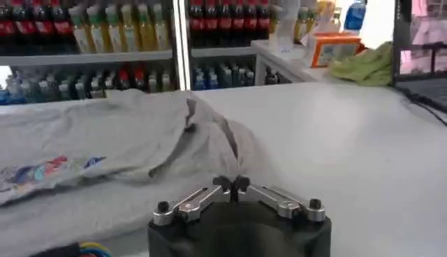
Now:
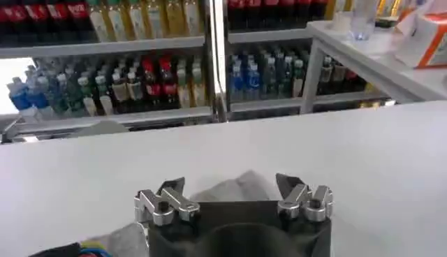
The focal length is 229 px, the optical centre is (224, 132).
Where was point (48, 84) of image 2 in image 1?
[30, 90]
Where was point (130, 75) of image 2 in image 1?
[107, 83]
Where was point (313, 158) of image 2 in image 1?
[229, 105]
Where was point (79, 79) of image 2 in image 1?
[60, 86]
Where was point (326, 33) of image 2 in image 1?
[263, 48]
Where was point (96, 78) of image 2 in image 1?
[76, 85]
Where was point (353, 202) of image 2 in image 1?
[244, 119]
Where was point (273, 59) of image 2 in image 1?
[229, 71]
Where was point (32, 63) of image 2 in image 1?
[12, 74]
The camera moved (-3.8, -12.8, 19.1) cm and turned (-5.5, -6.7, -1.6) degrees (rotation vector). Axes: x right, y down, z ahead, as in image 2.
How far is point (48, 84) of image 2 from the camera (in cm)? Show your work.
Same point in image 1: (30, 90)
Lens distortion: small
Without the rotation = (30, 90) rotated by (5.5, 6.7, 1.6) degrees = (70, 67)
Disparity in x = 70 − 48 = 22 px
Pixels from centre = 70 − 224 = -154 px
Depth = (focal length × move right − pixels from centre × move ahead) / disparity = (229 × (-3.8) − (-154) × 19.1) / 22 = (-870.2 − (-2941.4)) / 22 = 2071.2 / 22 = 94.1 cm
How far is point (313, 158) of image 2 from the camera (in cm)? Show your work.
Same point in image 1: (229, 105)
Lens distortion: small
Without the rotation = (229, 105) rotated by (5.5, 6.7, 1.6) degrees = (257, 83)
Disparity in y = 83 − 158 = -75 px
Pixels from centre = 83 − 132 = -49 px
Depth = (focal length × move down − pixels from centre × move ahead) / disparity = (229 × (-12.8) − (-49) × 19.1) / (-75) = (-2931.2 − (-935.9)) / (-75) = -1995.3 / (-75) = 26.6 cm
